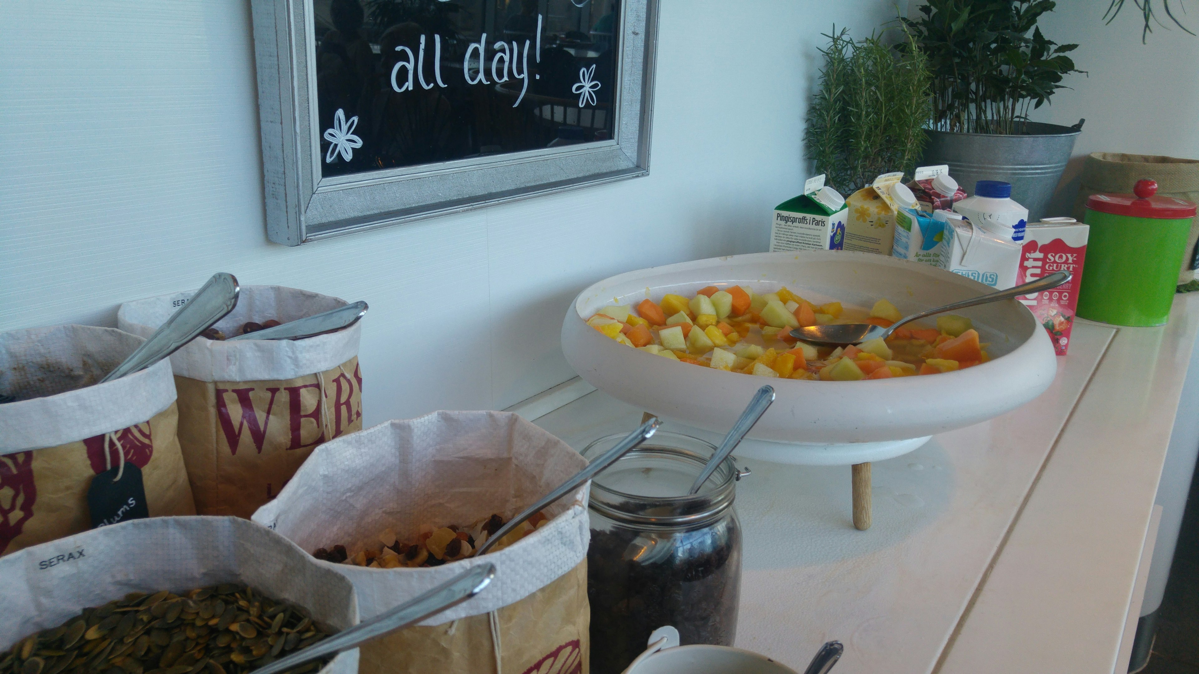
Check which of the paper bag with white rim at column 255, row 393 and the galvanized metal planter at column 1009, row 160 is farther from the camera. The galvanized metal planter
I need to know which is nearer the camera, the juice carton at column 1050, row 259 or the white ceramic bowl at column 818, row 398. The white ceramic bowl
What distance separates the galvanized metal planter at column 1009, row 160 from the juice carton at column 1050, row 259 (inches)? 9.4 in
